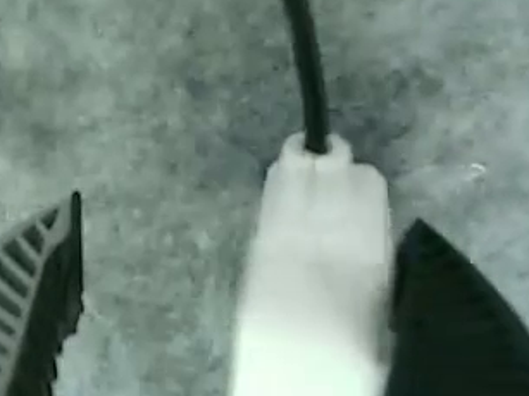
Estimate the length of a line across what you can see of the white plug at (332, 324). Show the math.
Actual size ≈ 1.7 cm
Edge pixels: (237, 316), (386, 330)
Apparent size = √((386 − 237)² + (330 − 316)²) = 150 px
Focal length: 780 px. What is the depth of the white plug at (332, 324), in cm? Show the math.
Depth = focal length × actual size ÷ apparent size = 780 × 1.7 ÷ 150 = 8.8 cm
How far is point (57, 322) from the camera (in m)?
0.101
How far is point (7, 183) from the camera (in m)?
0.114
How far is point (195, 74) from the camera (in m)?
0.106
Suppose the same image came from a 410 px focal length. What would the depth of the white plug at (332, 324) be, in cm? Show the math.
Depth = focal length × actual size ÷ apparent size = 410 × 1.7 ÷ 150 = 4.6 cm
